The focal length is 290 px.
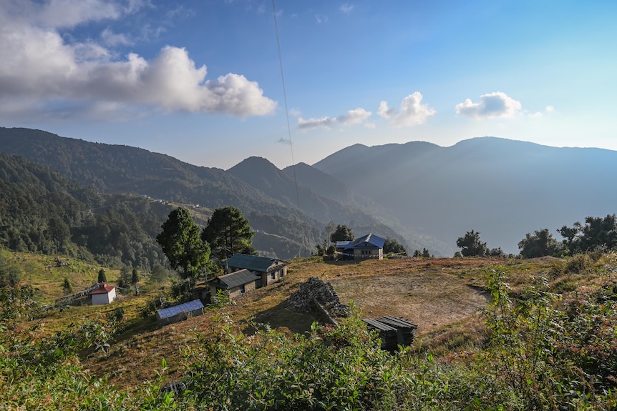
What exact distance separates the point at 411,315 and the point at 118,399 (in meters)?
21.9

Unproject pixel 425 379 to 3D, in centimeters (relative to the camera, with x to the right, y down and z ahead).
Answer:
(211, 314, 516)

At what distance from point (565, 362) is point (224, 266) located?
42947 mm

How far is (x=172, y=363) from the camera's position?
634 inches

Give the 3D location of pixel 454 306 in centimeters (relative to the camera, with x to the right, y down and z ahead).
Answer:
(1214, 843, 2370)

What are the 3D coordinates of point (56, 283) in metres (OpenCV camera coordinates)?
(-58.93, 18.22, 66.75)

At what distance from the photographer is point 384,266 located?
44.2 metres

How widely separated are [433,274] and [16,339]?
37031mm

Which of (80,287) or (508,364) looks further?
(80,287)

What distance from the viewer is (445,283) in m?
31.2

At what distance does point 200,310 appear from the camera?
1082 inches

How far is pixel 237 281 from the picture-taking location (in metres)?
33.2

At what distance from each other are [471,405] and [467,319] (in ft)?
56.3

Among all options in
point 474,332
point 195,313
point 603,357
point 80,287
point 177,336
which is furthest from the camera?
point 80,287

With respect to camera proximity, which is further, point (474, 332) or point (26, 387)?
point (474, 332)

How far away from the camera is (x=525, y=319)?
5117mm

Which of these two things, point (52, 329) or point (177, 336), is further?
point (52, 329)

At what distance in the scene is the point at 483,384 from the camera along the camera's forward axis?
203 inches

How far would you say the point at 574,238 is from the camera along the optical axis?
2023 inches

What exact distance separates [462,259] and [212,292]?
39.6 metres

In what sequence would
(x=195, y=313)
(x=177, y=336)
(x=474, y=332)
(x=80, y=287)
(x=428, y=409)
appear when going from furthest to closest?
(x=80, y=287) > (x=195, y=313) > (x=177, y=336) > (x=474, y=332) > (x=428, y=409)

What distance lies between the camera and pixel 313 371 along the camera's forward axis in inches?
201

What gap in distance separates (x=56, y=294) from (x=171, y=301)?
152 feet
